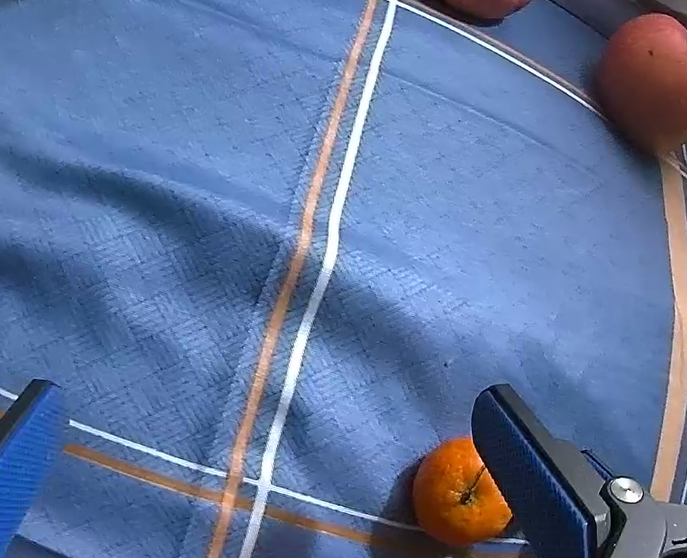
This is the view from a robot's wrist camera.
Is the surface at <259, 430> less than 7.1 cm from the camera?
No

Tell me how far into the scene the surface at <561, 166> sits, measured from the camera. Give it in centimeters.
22.0 cm

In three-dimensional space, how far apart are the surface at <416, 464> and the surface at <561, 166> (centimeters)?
15.5 cm

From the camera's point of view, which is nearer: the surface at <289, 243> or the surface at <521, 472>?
The surface at <521, 472>

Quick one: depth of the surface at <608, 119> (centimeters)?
24.8 cm

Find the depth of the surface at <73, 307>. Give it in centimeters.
13.6 cm

